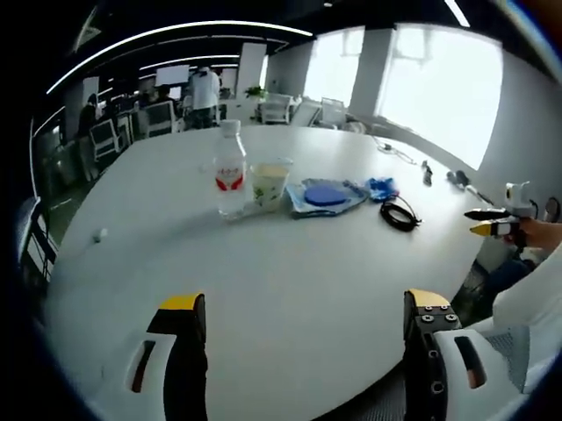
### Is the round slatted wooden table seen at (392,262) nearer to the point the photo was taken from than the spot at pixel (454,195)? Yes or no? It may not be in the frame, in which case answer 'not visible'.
not visible

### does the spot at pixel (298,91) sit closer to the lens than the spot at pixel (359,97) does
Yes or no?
no

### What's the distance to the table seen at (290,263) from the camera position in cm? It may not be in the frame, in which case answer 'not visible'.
roughly 28.0 cm

